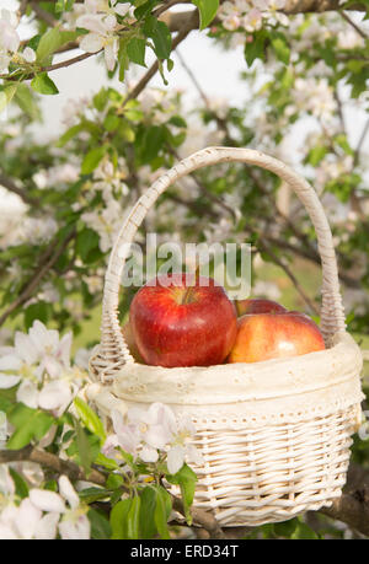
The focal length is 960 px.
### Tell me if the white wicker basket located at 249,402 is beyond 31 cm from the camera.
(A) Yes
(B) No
A

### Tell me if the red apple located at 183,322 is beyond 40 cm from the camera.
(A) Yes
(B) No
A

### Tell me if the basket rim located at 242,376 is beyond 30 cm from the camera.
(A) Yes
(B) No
A

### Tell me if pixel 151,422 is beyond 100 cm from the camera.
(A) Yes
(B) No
B

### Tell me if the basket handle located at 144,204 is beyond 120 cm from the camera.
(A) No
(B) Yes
A

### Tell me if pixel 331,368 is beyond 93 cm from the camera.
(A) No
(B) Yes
A

